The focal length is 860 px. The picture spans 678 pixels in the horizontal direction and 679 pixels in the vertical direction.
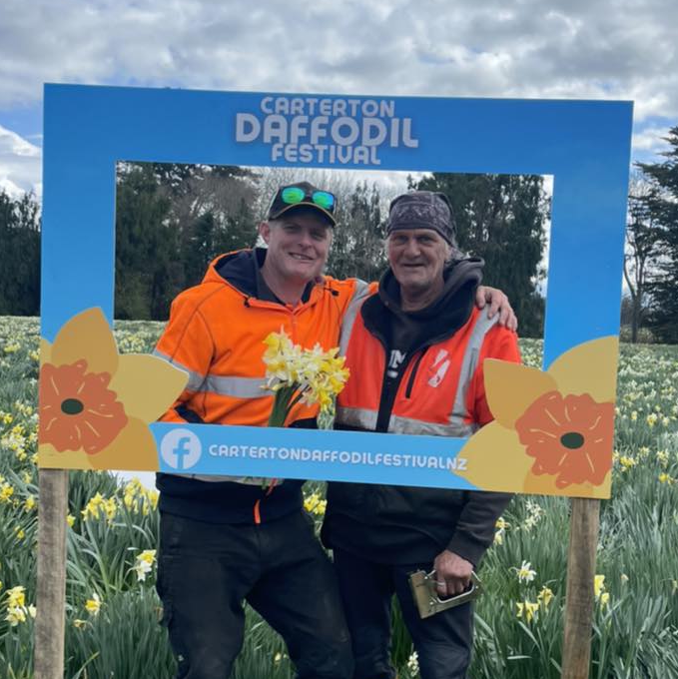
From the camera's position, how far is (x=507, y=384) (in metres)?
2.43

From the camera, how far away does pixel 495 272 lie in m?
2.60

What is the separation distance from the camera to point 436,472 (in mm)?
2456

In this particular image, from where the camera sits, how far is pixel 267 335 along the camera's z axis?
268cm

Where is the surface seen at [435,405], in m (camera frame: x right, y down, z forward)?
(0.30, 0.20, 2.65)

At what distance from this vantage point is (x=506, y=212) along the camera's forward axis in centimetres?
250

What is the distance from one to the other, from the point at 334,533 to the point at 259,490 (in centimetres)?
35

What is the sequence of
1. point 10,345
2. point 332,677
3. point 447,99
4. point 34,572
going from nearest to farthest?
1. point 447,99
2. point 332,677
3. point 34,572
4. point 10,345

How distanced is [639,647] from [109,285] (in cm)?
229

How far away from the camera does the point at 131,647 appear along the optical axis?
10.5 feet

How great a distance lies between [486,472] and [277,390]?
2.21ft

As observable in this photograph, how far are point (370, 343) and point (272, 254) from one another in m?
0.42

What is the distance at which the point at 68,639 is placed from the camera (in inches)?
131

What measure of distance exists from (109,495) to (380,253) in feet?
10.5

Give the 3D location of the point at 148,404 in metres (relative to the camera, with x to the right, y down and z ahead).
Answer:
(-0.56, 0.19, 2.53)

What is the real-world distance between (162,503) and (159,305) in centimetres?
73

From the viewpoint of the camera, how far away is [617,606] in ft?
10.8

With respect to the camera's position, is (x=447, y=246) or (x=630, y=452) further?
(x=630, y=452)

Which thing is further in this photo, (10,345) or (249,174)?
(10,345)

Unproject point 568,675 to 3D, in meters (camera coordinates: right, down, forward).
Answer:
(0.66, 0.96, 2.43)

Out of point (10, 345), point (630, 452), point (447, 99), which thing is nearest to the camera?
point (447, 99)

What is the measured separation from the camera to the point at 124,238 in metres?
2.60

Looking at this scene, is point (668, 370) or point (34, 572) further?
point (668, 370)
